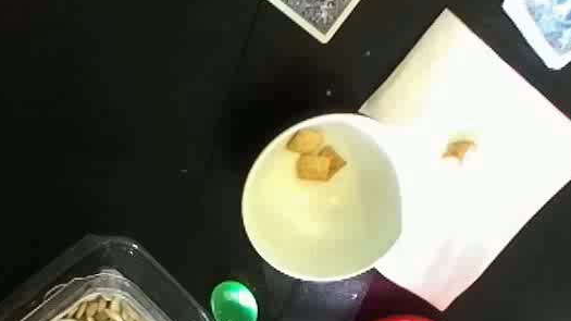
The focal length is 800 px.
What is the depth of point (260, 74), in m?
0.529
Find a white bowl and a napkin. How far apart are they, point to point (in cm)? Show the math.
White bowl: at (321, 225), depth ≈ 56.3 cm
Napkin: at (451, 98), depth ≈ 54.5 cm
Gap across the image ≈ 12.2 cm
Depth gap = 56.3 - 54.5 = 1.8 cm
Total distance = √(gap across the image² + depth gap²) = √(12.2² + 1.8²) = 12.3 cm
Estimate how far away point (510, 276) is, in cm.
62.4
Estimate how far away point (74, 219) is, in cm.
56.8
